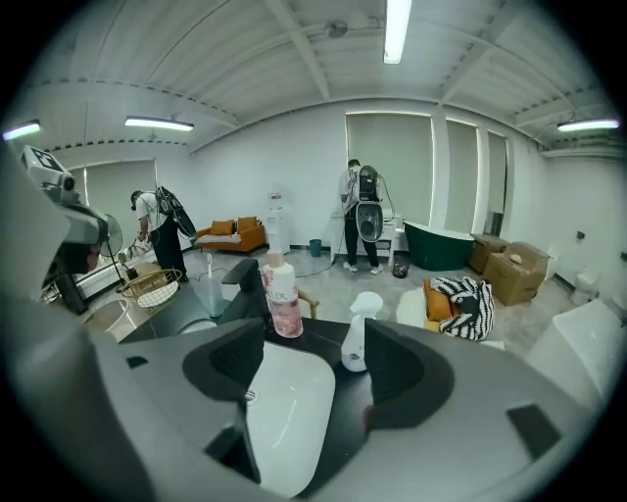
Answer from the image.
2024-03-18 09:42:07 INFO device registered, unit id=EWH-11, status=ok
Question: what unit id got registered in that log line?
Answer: EWH-11

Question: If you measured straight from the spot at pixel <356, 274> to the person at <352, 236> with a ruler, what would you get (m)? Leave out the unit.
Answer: 0.52

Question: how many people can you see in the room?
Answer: there are two people in view.

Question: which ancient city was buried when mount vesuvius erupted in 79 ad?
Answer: pompeii

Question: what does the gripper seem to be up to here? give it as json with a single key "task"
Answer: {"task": "handling or tidying bottles around a sink"}

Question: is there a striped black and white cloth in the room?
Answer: yes, there's a black and white striped cloth on the right side.

